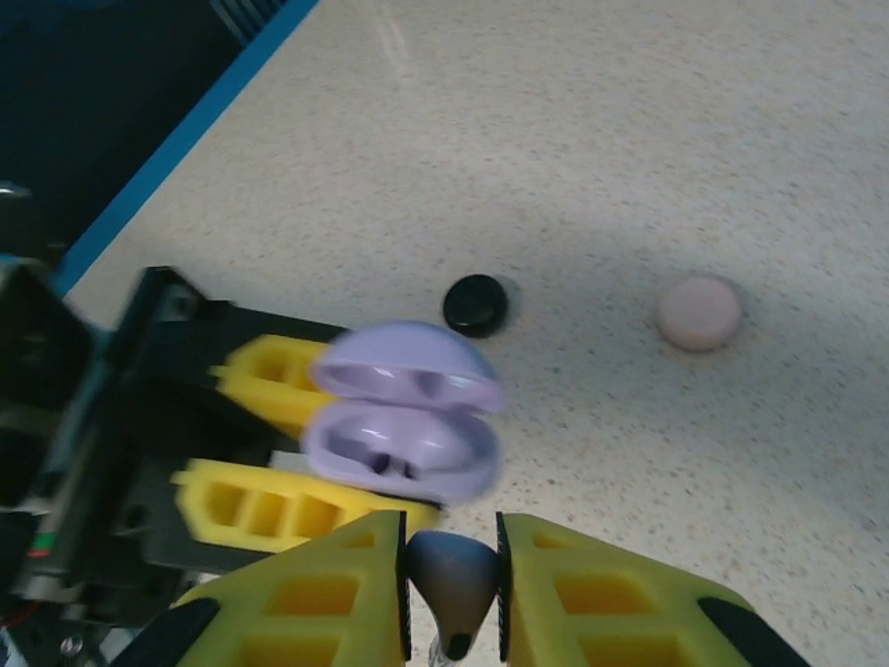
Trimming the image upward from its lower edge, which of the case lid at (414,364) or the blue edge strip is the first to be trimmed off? the case lid
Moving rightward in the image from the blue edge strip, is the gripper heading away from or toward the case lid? toward
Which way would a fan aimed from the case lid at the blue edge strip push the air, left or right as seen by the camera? left
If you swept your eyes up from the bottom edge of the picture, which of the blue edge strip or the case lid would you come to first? the case lid
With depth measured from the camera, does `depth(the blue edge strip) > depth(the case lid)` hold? yes
